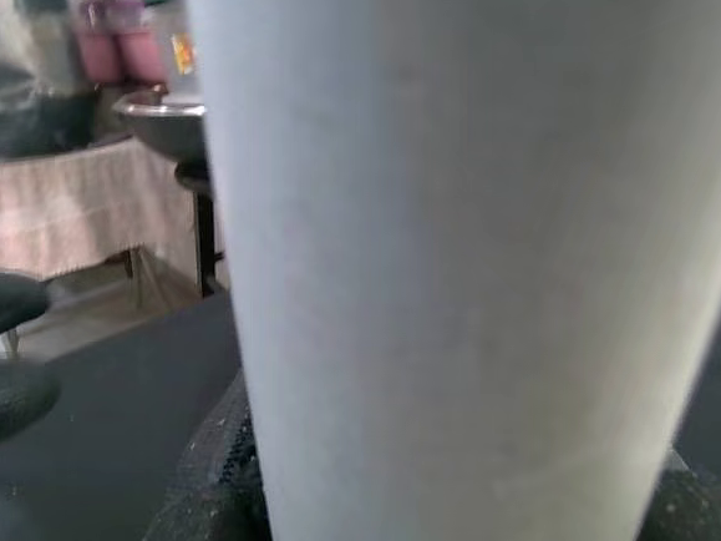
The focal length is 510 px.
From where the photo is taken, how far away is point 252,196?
0.050 m

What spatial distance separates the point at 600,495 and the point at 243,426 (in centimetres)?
4.5

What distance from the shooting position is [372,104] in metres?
0.042

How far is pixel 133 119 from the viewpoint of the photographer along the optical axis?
0.837 meters

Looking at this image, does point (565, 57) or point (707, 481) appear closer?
point (565, 57)

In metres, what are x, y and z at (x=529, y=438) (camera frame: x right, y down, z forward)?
(0.018, 0.018, 0.053)

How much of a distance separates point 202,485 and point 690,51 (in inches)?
2.61

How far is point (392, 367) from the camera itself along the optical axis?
5.1cm

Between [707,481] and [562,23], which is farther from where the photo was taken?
[707,481]

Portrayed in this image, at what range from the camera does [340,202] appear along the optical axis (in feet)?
0.149

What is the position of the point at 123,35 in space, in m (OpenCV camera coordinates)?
(-0.412, -0.408, 0.877)

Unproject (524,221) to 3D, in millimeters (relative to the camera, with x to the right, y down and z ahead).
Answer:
(14, -4, 44)

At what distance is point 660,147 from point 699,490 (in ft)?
0.156

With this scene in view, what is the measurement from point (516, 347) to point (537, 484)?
0.019 meters

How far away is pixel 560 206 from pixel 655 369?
2.3 centimetres

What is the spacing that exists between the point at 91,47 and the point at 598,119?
1059 mm

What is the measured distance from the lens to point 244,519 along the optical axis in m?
0.060

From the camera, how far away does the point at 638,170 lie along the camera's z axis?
0.140 feet

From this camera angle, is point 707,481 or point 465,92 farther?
point 707,481

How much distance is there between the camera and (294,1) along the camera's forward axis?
0.040 meters

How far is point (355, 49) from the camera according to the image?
40mm
